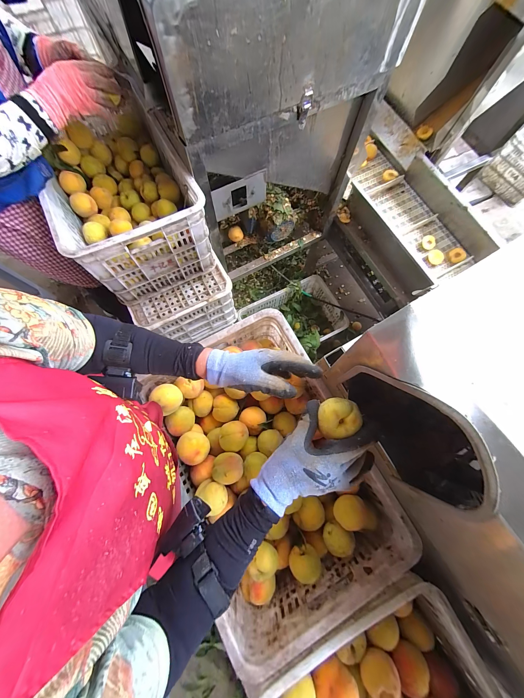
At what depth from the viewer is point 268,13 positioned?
1.466 ft

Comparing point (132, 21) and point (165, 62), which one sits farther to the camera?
point (132, 21)

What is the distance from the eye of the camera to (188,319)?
913 mm

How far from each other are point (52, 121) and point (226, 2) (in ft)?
1.268

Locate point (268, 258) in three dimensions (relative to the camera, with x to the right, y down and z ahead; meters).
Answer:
(0.031, -0.454, 1.213)

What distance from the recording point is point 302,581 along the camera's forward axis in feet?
1.574

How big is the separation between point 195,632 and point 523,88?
227.3 cm

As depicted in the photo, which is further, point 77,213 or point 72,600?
point 77,213

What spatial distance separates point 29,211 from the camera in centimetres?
63.1

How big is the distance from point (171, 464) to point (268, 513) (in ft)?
0.551

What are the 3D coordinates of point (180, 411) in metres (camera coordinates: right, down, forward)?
(-0.182, 0.140, 0.544)

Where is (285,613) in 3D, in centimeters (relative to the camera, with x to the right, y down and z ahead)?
(4.3, 48.7, 44.6)

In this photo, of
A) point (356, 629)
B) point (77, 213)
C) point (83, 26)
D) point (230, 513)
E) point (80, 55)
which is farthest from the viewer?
point (83, 26)

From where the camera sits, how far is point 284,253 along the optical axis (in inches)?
48.91

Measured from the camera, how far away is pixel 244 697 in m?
1.187

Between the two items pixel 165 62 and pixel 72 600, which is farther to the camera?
pixel 165 62

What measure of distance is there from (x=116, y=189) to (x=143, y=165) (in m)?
0.118

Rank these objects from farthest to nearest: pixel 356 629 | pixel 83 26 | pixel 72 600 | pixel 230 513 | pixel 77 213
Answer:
pixel 83 26
pixel 77 213
pixel 356 629
pixel 230 513
pixel 72 600

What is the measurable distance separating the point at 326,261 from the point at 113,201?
1346 mm

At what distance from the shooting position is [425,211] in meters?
1.256

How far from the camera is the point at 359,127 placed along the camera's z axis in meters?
0.820

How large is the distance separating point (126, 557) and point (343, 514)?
408 mm

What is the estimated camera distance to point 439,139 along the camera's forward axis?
1.138m
